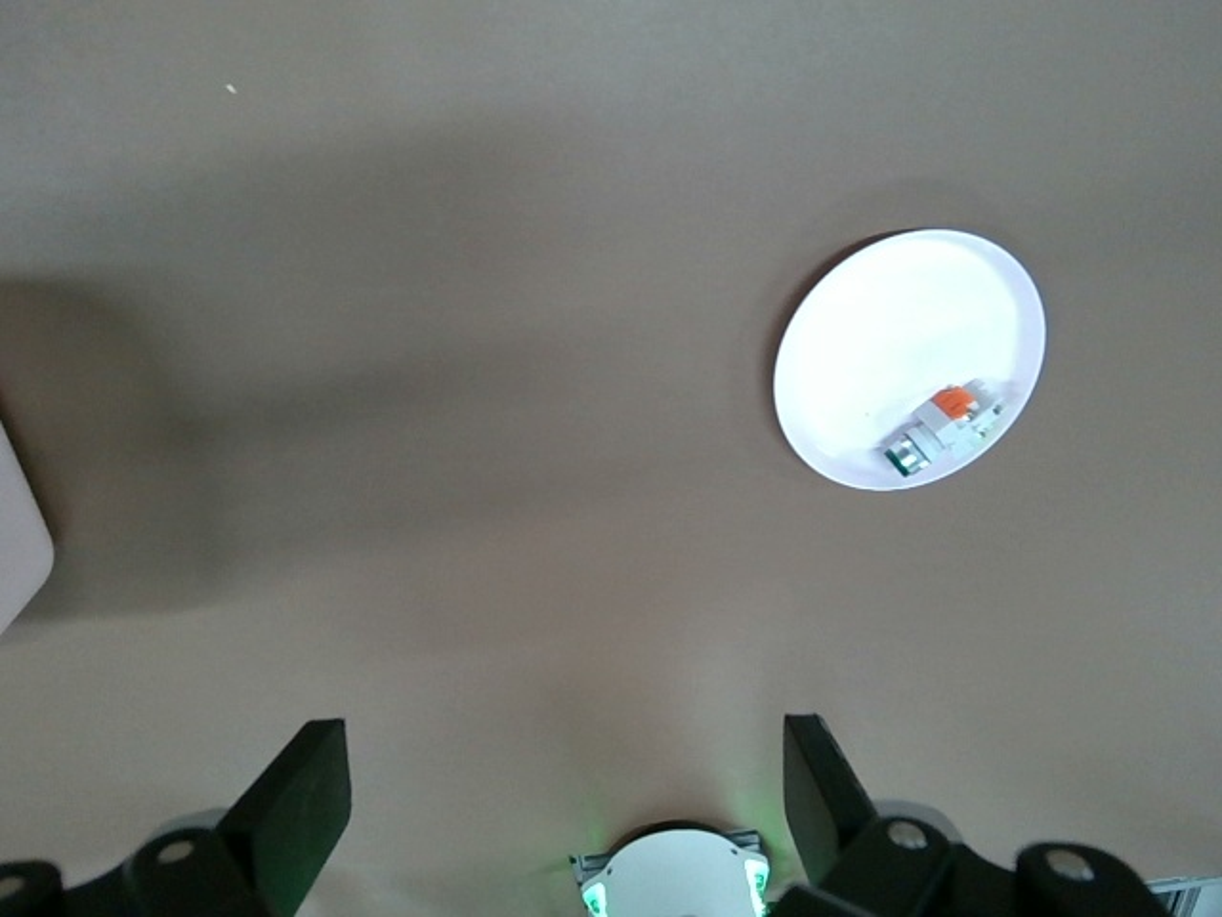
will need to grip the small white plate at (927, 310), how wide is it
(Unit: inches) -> 7.3 in
